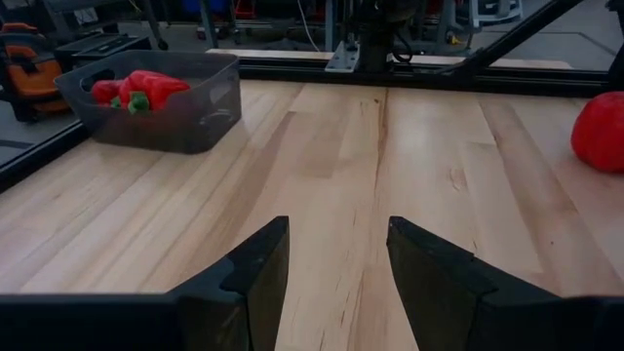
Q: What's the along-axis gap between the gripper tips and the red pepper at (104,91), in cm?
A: 31.5
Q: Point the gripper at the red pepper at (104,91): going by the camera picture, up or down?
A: up
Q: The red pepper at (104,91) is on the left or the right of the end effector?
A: left
